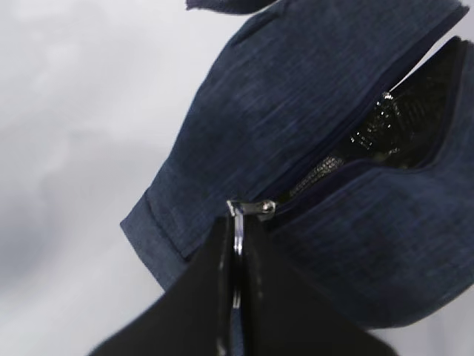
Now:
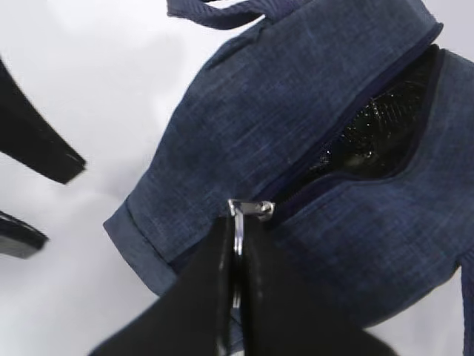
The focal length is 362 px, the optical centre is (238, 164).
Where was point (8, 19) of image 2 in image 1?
[28, 15]
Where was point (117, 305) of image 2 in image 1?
[133, 302]
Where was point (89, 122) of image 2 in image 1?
[106, 117]
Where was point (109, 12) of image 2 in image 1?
[128, 10]
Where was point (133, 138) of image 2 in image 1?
[151, 133]
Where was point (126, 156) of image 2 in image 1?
[143, 152]
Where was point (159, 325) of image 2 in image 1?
on the gripper
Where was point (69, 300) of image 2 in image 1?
[84, 296]
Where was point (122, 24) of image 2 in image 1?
[141, 22]
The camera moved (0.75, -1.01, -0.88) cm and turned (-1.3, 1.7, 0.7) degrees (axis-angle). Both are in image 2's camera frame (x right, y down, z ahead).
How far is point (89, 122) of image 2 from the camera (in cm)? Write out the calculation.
In image 1: (106, 117)
Lens distortion: small
Corrected for the turn = (106, 117) rotated by (1.3, -1.7, -0.7) degrees = (93, 110)
Shift in y = 110 - 122 = -12 px
Pixels from centre = 110 - 164 = -54 px
Depth = (focal length * move down - pixels from centre * move ahead) / shift = (362 * (-1.01) - (-54) * (-0.88)) / (-12) = (-365.62 - 47.52) / (-12) = -413.14 / (-12) = 34.4 cm
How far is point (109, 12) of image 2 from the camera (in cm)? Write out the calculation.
In image 1: (128, 10)
Lens distortion: small
Corrected for the turn = (128, 10) rotated by (1.3, -1.7, -0.7) degrees = (113, 0)
Shift in y = 0 - 12 = -12 px
Pixels from centre = 0 - 164 = -164 px
Depth = (focal length * move down - pixels from centre * move ahead) / shift = (362 * (-1.01) - (-164) * (-0.88)) / (-12) = (-365.62 - 144.32) / (-12) = -509.94 / (-12) = 42.5 cm
